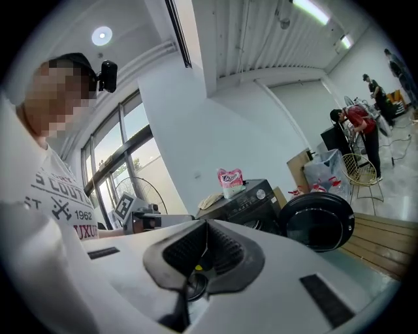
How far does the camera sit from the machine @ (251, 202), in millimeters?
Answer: 602 millimeters
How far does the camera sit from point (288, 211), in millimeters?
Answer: 453 millimeters
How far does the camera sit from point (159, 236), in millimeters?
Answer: 66 millimeters
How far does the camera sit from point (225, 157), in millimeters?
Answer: 1404 millimeters
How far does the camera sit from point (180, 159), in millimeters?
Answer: 1442 millimeters
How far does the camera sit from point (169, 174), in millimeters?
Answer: 1437 millimeters
